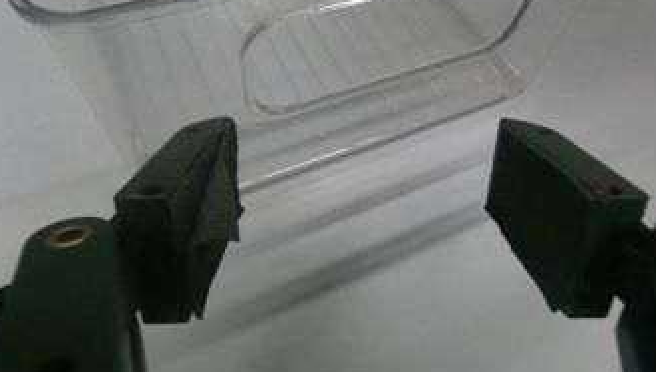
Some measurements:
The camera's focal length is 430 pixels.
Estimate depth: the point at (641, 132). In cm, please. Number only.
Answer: 17.5
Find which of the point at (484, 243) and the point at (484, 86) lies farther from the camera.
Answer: point at (484, 86)
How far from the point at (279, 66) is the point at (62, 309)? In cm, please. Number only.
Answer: 13.5
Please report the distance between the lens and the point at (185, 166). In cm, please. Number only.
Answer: 8.2
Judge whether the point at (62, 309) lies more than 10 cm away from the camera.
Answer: Nope
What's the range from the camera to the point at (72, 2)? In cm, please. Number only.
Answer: 18.8
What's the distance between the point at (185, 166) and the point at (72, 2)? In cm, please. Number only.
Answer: 15.4
